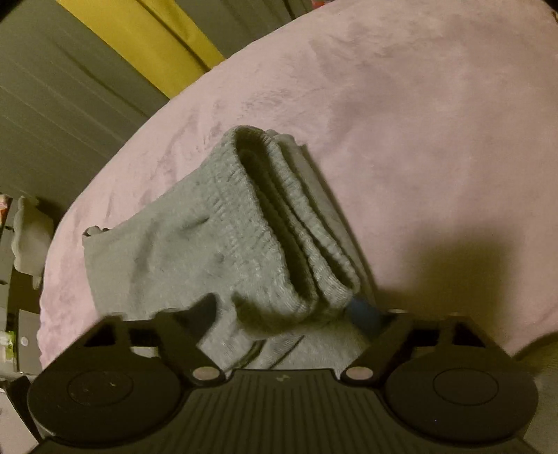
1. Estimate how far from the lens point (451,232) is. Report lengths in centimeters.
16.8
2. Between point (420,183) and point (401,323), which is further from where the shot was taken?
point (420,183)
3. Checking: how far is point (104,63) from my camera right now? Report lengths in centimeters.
73.6
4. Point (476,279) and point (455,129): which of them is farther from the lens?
point (455,129)
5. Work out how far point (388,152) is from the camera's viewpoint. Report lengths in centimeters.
20.8
